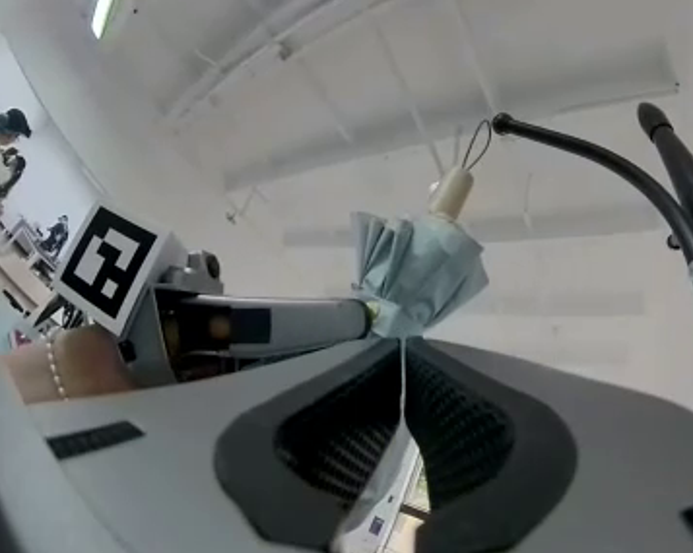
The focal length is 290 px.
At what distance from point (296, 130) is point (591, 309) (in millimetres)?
4285

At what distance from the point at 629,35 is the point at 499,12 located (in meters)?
0.903

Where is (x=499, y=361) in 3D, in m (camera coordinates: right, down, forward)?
(0.045, 0.028, 0.083)

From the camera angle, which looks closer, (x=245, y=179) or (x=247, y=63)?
(x=247, y=63)

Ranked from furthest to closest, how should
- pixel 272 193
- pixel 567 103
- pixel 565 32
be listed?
pixel 272 193, pixel 567 103, pixel 565 32

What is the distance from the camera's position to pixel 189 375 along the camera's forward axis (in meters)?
0.179

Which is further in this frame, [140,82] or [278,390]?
[140,82]

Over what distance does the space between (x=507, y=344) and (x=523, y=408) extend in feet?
16.724

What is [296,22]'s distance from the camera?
5.587ft

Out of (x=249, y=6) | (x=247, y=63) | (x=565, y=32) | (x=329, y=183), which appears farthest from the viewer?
(x=329, y=183)

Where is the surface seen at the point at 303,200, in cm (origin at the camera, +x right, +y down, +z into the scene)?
(-60.6, -101.8, 398.5)

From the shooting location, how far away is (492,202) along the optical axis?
8.730 feet

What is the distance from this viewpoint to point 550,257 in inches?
110.44

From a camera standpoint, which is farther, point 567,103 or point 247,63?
point 247,63

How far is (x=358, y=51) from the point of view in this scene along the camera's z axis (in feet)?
6.173

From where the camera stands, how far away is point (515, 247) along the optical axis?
2911 mm

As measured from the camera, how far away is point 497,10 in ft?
3.918

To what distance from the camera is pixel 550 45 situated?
4.033ft

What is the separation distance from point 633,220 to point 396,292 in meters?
3.274

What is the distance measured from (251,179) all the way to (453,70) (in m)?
3.146

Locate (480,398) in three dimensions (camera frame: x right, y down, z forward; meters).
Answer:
(0.032, 0.032, 0.070)

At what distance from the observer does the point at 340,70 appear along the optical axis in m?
2.106

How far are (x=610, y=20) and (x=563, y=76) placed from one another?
514 millimetres
